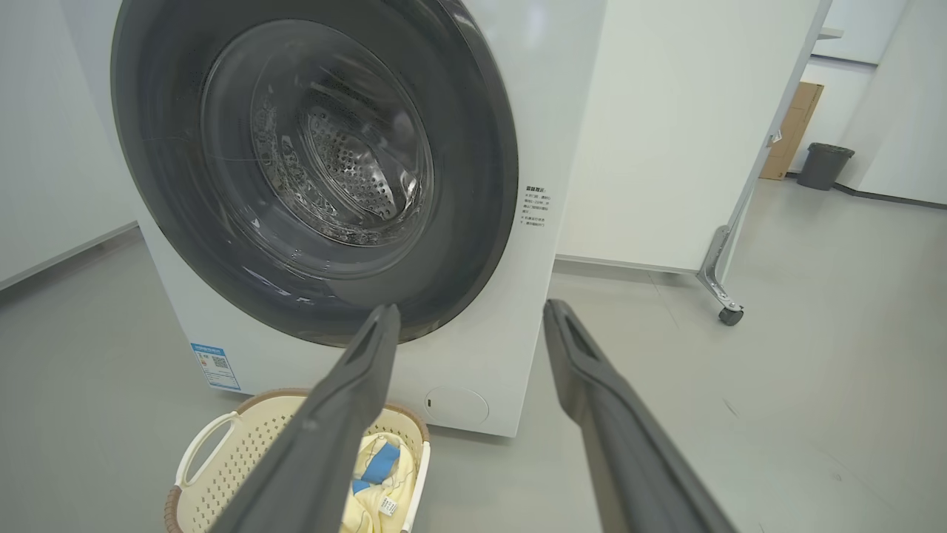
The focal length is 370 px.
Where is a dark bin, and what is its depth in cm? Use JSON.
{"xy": [822, 163], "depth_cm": 260.7}
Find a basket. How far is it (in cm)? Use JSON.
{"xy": [245, 437], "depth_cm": 52.6}
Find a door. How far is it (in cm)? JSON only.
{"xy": [473, 184], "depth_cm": 39.1}
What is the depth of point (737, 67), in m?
0.89
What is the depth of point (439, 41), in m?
0.33
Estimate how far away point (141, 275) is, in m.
1.04
